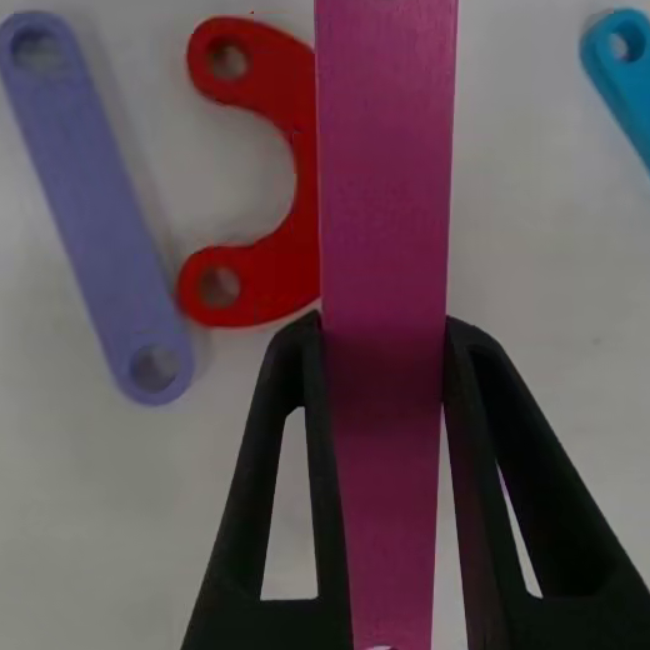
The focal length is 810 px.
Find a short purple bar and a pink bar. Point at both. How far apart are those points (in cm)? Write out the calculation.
Short purple bar: pixel (91, 203), depth: about 17.6 cm
Pink bar: pixel (383, 183), depth: about 11.3 cm
Offset across the image: about 6.0 cm
Depth offset = 17.6 - 11.3 = 6.3 cm
Straight-line distance = sqrt(offset across the image^2 + depth offset^2) = sqrt(6.0^2 + 6.3^2) = 8.7 cm
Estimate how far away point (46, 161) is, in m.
0.17
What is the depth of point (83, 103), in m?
0.17
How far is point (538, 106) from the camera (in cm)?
20.2
